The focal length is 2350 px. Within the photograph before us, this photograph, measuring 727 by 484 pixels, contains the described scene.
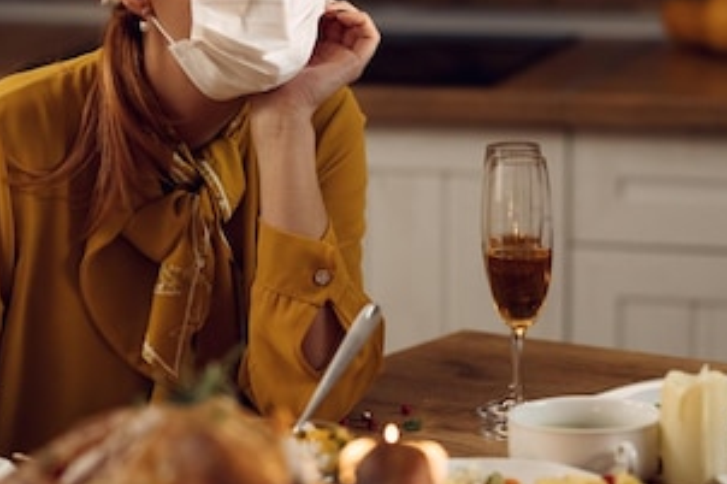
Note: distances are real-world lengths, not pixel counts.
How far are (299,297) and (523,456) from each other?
0.41 m

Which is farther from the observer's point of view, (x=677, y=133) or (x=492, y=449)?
(x=677, y=133)

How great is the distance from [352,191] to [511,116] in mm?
1056

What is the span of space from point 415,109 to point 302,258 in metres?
1.25

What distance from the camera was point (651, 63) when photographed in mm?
3633

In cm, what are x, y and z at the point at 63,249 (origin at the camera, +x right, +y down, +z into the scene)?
(-28, 1, 215)

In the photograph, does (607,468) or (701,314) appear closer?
(607,468)

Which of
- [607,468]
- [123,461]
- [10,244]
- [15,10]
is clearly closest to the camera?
[123,461]

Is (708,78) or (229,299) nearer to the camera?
(229,299)

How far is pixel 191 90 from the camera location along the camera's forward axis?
226 cm

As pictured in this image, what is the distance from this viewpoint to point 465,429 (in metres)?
2.00

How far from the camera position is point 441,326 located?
3.46 m

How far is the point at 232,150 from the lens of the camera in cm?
227

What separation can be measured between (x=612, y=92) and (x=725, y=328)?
1.23 ft

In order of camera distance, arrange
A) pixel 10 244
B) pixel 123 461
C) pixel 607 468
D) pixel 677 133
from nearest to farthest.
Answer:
pixel 123 461
pixel 607 468
pixel 10 244
pixel 677 133

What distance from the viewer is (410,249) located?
11.3ft

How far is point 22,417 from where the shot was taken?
2.17 m

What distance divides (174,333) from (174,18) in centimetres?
30

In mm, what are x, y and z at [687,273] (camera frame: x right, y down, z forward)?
(463, 45, 3360)

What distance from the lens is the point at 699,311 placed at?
11.1ft

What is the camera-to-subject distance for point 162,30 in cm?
224

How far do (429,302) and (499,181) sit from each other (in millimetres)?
1483

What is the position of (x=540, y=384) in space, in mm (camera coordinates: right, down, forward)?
(164, 131, 2172)
